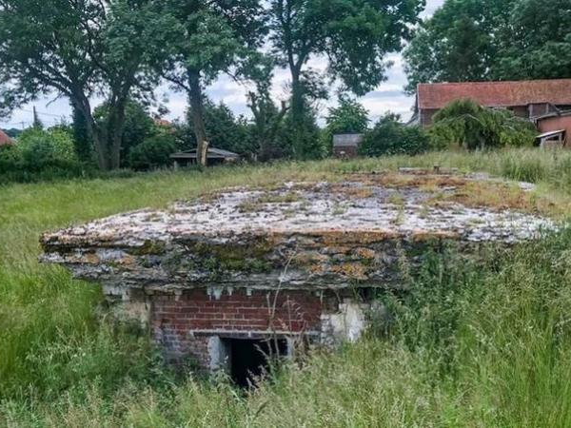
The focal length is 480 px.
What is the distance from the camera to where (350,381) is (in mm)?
2453

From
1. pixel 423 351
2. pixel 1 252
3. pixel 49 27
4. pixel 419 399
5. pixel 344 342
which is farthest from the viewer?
pixel 49 27

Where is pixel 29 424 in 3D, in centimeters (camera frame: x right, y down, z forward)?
(-153, 126, 293)

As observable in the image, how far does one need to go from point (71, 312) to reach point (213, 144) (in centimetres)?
3422

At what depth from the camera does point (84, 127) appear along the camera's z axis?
32065mm

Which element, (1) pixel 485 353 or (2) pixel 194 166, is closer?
(1) pixel 485 353

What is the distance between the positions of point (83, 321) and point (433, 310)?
2.89 meters

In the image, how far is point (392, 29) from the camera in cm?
2925

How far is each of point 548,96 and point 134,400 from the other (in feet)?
117

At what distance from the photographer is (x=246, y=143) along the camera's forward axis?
37.0 meters

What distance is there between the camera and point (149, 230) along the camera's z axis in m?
3.96

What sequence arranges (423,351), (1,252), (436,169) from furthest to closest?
1. (436,169)
2. (1,252)
3. (423,351)

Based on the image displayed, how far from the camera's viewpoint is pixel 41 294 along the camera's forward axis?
195 inches

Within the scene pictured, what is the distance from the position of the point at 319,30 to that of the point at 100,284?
27005mm

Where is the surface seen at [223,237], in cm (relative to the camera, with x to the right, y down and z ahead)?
(-47, 18, 369)

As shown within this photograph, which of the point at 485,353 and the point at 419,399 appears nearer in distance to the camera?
the point at 419,399

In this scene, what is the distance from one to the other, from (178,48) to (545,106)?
79.2ft

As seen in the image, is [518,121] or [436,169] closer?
[436,169]

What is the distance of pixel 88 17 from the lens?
1020 inches

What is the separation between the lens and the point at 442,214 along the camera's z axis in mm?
4251

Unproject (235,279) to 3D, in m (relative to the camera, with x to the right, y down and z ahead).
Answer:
(-0.38, 0.50, 3.70)

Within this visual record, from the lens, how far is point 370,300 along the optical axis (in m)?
3.66

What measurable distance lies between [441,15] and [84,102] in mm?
30689
